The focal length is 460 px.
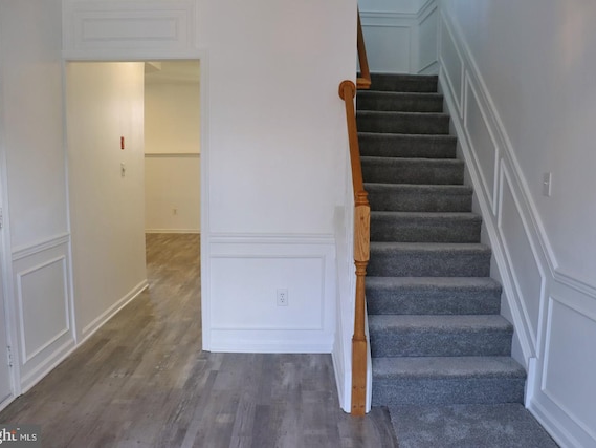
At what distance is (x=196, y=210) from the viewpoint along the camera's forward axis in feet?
26.7

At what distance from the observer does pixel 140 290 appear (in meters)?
4.61

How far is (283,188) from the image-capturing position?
3064mm

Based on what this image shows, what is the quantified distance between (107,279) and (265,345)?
5.07 feet

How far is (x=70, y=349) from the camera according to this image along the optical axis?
3.15 meters

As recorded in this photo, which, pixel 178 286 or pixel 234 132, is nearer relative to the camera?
pixel 234 132

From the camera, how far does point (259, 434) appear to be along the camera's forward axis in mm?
2208

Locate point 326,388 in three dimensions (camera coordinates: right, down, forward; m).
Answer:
(0.17, 0.96, 2.66)

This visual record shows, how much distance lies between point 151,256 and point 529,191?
5.10 meters

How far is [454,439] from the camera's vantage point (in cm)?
216

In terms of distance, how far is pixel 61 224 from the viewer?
10.1 ft

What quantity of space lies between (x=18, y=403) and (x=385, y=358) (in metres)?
2.02

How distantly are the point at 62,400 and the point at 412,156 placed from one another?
295cm

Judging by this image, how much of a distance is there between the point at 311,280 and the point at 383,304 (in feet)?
1.84

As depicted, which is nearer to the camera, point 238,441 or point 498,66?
point 238,441

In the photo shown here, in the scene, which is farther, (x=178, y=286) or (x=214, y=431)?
(x=178, y=286)

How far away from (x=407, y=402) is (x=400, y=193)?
1482mm

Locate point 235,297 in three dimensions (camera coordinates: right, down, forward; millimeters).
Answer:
(-433, 505, 3150)

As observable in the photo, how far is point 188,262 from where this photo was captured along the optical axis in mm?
5929

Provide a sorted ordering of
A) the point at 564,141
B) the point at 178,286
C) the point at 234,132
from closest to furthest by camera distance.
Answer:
the point at 564,141
the point at 234,132
the point at 178,286

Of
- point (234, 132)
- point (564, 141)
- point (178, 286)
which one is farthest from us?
point (178, 286)

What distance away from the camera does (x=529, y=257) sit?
8.08 feet

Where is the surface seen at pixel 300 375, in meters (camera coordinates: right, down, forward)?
(0.01, 0.94, 2.83)
